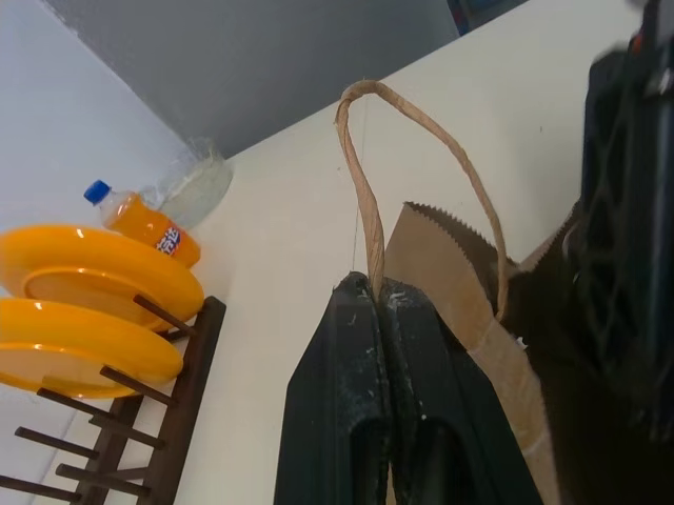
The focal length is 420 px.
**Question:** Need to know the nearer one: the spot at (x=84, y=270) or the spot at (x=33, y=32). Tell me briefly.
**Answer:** The spot at (x=84, y=270), it seems.

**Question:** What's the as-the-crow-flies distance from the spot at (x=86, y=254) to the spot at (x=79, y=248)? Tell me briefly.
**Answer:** 0.007 m

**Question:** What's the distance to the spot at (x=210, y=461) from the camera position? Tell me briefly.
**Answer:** Approximately 0.347 m.

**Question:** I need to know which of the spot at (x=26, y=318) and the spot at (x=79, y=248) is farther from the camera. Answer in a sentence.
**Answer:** The spot at (x=79, y=248) is further away.

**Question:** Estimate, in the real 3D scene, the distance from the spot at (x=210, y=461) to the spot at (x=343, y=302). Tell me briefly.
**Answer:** Roughly 0.331 m in a straight line.

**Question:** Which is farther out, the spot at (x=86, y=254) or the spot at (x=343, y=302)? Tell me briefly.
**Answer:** The spot at (x=86, y=254), by depth.

